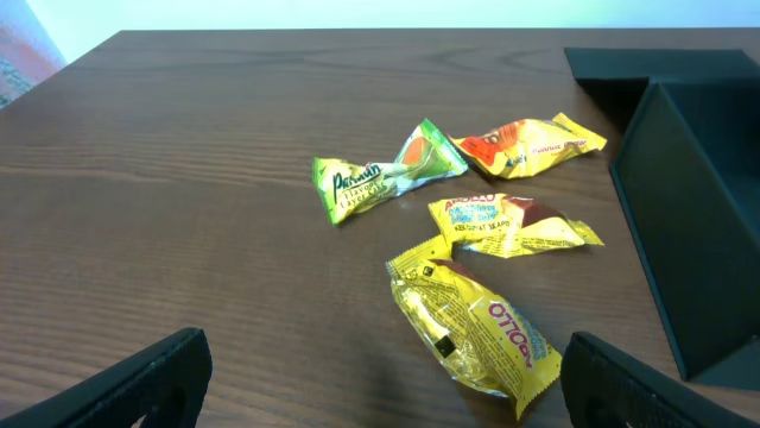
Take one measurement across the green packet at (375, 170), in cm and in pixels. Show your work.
Actual span ≈ 11.4 cm
Endpoints: (319, 193), (448, 141)
Span in the image = √((448 − 319)² + (193 − 141)²) = 139 px
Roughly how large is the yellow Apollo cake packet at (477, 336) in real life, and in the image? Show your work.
Actual span ≈ 10.3 cm
Endpoints: (398, 257), (536, 395)
Span in the image = √((536 − 398)² + (395 − 257)²) = 195 px
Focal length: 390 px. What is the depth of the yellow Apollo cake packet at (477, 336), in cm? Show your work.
Distance = focal length × actual span / span in the image = 390 × 10.3 / 195 = 20.6 cm
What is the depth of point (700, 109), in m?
0.28
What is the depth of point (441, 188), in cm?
32.4
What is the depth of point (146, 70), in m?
0.52
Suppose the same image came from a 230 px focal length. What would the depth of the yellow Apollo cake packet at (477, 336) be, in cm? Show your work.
Distance = focal length × actual span / span in the image = 230 × 10.3 / 195 = 12.1 cm
